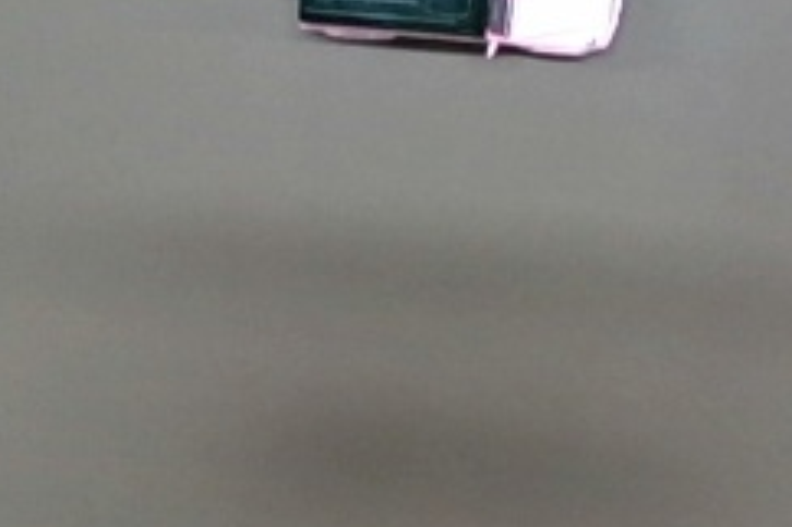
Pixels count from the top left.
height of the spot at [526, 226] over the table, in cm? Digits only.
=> 0.0
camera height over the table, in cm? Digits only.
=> 52.4
